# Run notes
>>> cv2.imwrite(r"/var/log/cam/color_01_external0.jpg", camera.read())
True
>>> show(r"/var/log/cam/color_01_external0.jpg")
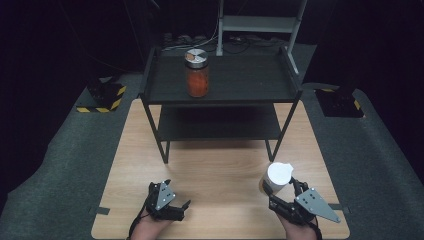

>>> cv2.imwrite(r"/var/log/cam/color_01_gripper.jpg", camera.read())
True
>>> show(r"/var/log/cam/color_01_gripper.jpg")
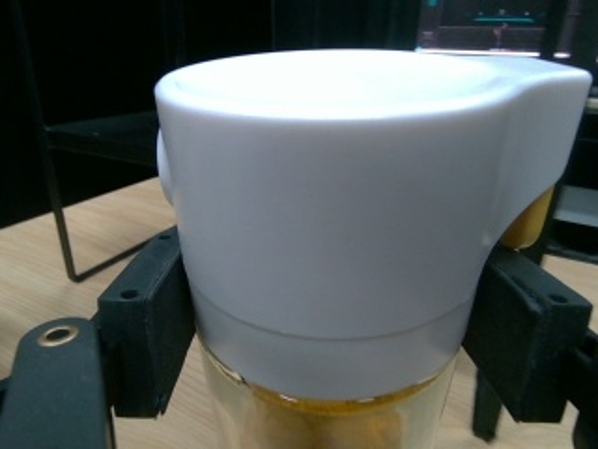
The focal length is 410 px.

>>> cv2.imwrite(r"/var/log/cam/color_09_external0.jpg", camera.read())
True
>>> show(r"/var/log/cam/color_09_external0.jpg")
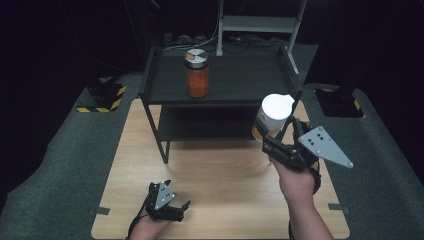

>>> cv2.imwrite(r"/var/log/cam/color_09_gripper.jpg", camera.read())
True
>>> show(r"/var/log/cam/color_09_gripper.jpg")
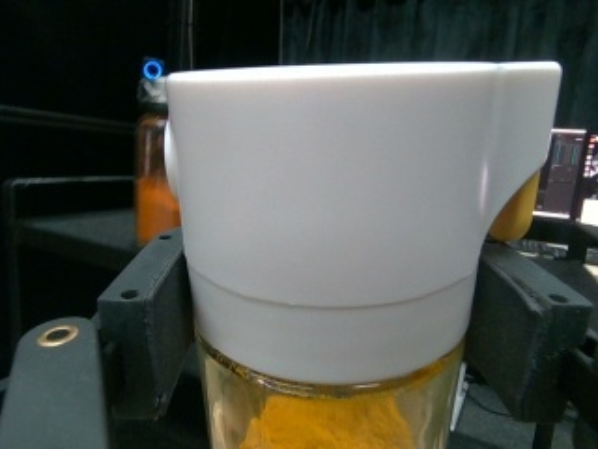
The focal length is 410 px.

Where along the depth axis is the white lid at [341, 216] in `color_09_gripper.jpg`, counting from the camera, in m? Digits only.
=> 0.059
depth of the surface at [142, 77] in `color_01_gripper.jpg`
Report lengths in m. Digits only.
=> 1.286
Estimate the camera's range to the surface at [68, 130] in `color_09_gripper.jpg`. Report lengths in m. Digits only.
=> 1.050
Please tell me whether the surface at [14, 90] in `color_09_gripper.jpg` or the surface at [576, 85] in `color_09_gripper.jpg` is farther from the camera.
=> surface at [576, 85] in `color_09_gripper.jpg`
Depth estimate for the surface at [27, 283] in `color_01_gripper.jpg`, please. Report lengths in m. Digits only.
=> 0.327
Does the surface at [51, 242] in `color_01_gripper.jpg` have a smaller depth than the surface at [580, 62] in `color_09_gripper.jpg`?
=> Yes.
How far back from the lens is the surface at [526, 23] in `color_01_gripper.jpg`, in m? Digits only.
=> 1.510
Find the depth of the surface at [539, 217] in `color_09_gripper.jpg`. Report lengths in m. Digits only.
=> 1.595
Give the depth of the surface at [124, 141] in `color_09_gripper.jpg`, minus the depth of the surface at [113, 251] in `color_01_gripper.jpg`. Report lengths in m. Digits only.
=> 0.829
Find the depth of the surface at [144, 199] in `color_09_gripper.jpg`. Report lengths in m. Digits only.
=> 0.243
